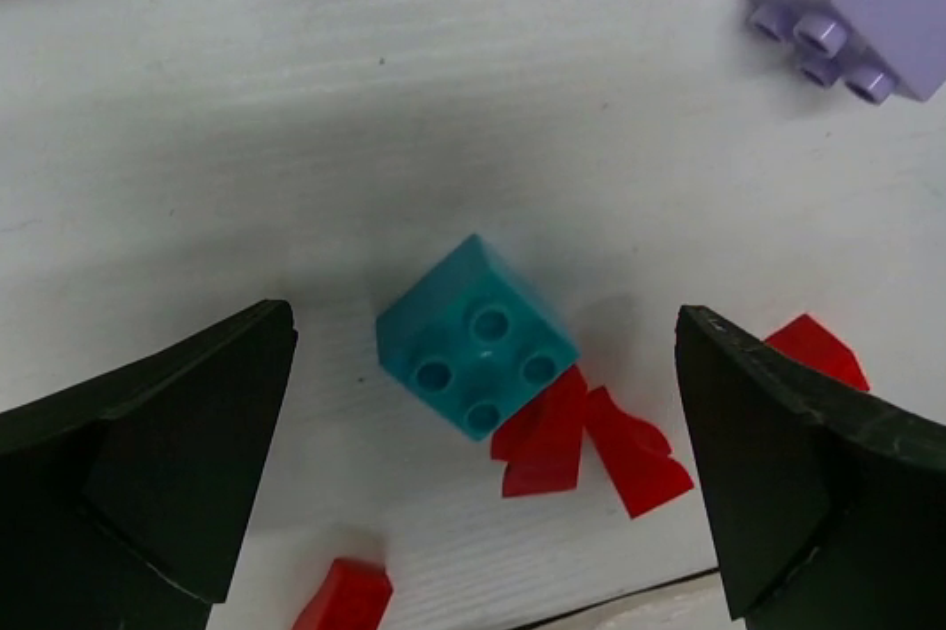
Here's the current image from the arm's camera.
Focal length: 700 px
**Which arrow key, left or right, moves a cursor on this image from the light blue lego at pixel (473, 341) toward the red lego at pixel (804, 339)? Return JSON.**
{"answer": "right"}

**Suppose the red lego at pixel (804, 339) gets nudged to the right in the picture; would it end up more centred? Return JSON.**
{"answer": "no"}

